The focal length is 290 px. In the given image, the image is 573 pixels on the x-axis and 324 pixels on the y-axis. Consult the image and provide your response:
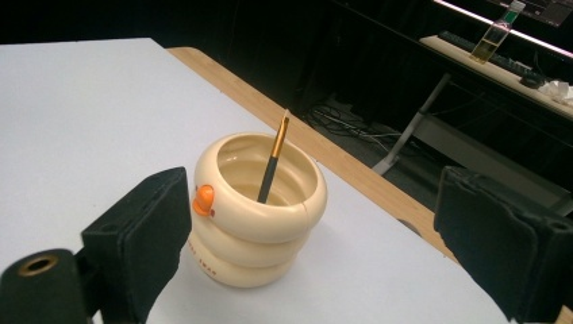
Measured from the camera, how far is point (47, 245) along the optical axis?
22.5 centimetres

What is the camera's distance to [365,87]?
2079mm

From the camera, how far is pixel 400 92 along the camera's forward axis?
1962mm

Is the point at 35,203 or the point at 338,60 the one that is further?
the point at 338,60

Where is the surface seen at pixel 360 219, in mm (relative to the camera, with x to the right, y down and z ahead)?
(91, 71, 360)

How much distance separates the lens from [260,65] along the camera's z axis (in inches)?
60.89

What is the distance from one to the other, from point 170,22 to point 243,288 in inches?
53.50

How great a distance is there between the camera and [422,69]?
71.89 inches

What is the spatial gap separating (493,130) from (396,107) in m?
0.65

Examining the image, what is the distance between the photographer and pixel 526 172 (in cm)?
141.2

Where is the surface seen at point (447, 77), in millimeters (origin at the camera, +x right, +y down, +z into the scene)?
(775, -403, 1398)

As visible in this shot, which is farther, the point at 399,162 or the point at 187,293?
the point at 399,162

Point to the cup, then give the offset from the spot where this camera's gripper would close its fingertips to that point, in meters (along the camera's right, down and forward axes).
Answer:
(257, 223), offset (-0.027, 0.033, 0.078)

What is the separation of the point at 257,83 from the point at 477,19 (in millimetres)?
1103

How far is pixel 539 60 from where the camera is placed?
1251mm

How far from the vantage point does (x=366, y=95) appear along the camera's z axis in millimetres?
2098

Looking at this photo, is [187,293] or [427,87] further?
[427,87]

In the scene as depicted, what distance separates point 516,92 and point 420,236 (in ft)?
2.62
